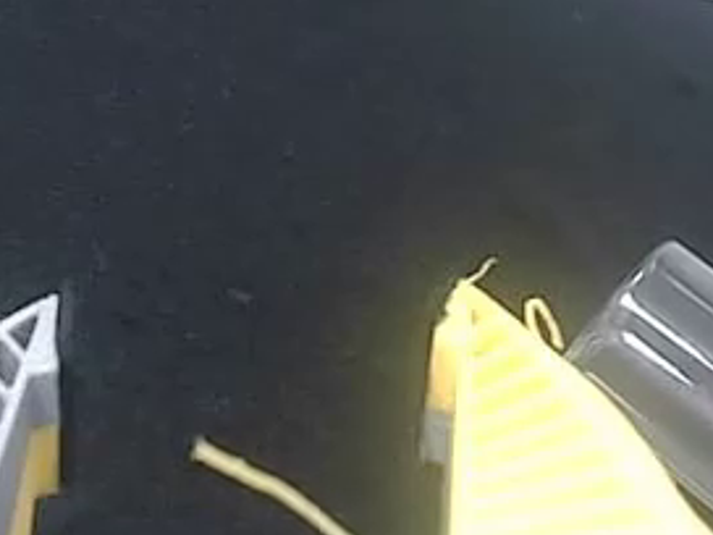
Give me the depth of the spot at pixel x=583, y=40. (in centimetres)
41.1 cm
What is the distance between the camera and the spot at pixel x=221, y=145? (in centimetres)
31.2 cm
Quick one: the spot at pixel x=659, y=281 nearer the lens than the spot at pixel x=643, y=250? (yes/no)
yes
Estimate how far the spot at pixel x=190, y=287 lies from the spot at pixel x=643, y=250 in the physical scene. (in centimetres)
13.5 cm
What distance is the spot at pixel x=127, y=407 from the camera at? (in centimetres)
24.7 cm
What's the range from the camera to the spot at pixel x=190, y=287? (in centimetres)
27.5 cm
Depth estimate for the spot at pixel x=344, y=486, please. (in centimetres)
25.5 cm
